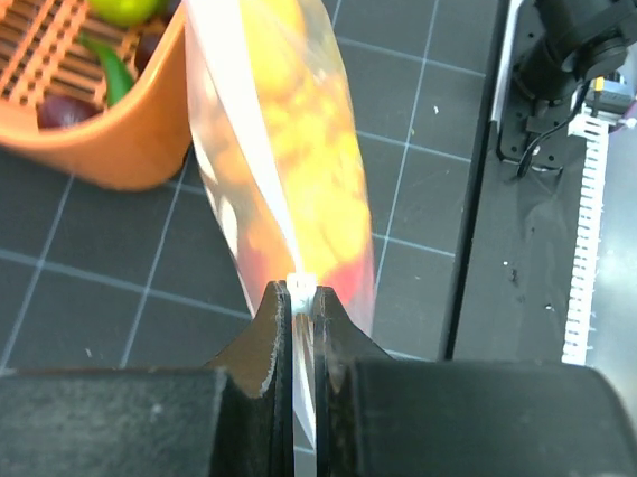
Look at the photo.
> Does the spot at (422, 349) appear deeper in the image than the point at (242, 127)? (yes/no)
yes
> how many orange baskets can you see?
there's one, partly in view at the top left.
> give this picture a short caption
gripper pinching a clear bag
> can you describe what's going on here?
a dark two-fingered gripper is holding the edge of a see-through bag with yellow and orange things in it, over a dark surface with a light grid. an orange basket with some produce-like items sits at the top left. on the right there's some black machinery and a white toothed strip on a grey surface.
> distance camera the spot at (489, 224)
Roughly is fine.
45 cm
